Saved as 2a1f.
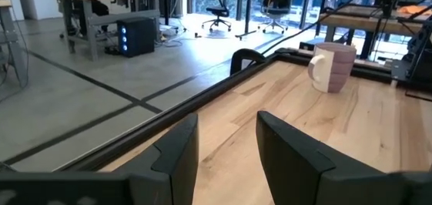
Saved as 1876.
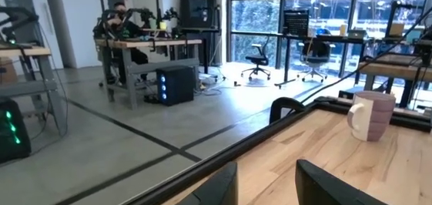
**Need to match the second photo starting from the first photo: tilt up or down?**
up

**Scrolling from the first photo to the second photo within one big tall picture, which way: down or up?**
up

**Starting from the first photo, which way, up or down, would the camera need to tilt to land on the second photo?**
up

